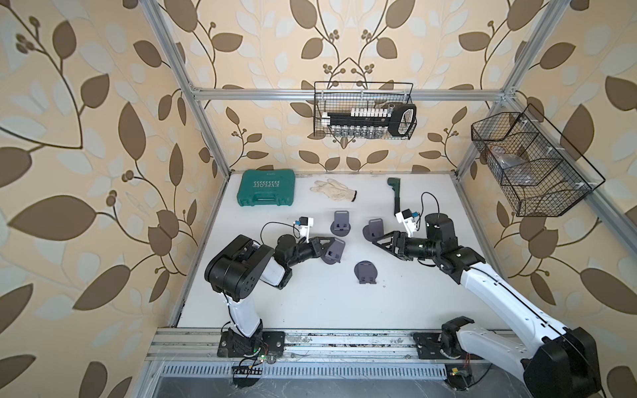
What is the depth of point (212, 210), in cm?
114.8
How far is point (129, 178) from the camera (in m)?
0.67
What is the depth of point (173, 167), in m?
0.84
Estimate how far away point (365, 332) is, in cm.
78.4
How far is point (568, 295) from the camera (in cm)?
70.7
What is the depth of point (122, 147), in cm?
65.2
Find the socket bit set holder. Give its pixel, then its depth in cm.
(394, 120), 84.5 cm
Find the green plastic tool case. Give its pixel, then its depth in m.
(257, 186), 1.113 m
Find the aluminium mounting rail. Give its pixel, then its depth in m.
(181, 345), 0.769 m
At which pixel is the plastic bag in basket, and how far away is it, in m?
(516, 169), 0.710 m
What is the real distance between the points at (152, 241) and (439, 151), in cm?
120.5
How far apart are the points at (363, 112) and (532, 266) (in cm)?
78.0
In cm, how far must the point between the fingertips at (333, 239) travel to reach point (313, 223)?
10.1
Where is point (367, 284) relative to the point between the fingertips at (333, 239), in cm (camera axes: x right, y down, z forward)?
11.7, 15.3, -3.0
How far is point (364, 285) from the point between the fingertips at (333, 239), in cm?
19.6
